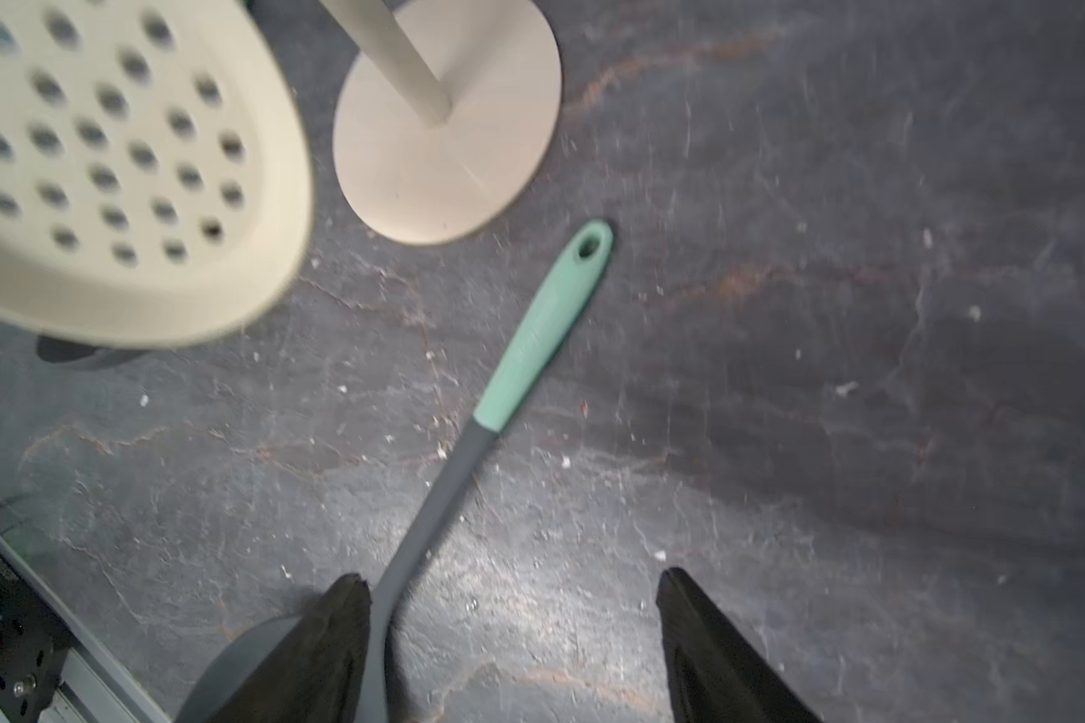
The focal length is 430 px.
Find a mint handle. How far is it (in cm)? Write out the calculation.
Position in the image: (572, 278)
Opposite edges: (484, 427), (606, 222)
Size in the image = √((606 - 484)² + (427 - 222)²) = 239 px
Real size ≈ 10.5 cm
Depth = focal length · real size / size in the image = 430 · 10.5 / 239 = 18.9 cm
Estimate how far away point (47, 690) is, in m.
0.30
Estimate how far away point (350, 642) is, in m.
0.09
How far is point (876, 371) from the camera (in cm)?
16.3
